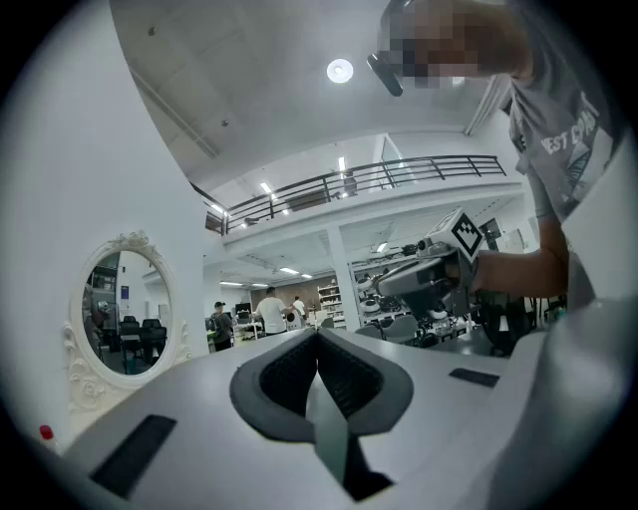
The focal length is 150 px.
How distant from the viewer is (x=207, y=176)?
3.652 m

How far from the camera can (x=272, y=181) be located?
441.4 cm

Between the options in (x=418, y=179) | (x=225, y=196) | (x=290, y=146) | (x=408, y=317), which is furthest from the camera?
(x=225, y=196)

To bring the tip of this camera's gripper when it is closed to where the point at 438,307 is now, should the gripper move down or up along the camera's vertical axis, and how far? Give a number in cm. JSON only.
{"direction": "down", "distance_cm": 4.1}

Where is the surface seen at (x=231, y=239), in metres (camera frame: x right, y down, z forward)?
(-1.775, -0.331, 2.901)

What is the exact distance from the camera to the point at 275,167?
4.075m

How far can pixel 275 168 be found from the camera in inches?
161.45

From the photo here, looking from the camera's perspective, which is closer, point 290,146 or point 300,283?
point 290,146

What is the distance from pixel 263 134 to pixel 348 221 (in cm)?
315.0

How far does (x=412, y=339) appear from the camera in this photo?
160.2cm

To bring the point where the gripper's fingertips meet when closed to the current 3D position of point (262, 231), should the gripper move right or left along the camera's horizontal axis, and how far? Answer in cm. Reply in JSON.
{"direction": "left", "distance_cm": 105.5}

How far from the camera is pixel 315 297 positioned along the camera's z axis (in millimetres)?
5308

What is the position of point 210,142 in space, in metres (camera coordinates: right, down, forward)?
(-2.876, -3.071, 3.015)

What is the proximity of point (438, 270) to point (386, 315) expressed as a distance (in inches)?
92.85

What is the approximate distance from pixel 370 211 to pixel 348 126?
2.414 m

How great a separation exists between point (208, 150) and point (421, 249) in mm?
5192

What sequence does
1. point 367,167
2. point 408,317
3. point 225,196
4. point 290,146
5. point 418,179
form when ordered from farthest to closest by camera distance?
point 225,196 > point 290,146 > point 367,167 > point 418,179 > point 408,317

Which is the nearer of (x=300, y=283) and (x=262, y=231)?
(x=262, y=231)

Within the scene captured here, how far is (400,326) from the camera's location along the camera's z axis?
1.630m

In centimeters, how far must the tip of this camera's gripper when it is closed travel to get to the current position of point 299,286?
537.1

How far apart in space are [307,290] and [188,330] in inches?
188.81

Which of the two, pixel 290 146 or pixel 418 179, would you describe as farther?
pixel 290 146

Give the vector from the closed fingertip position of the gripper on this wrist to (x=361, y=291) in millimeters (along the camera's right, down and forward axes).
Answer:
(720, 535, 2244)

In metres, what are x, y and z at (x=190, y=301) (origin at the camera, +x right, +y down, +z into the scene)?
(-0.738, 0.271, 0.713)

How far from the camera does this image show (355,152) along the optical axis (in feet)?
13.332

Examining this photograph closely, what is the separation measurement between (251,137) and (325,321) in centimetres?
540.1

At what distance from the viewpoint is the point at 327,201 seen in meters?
2.925
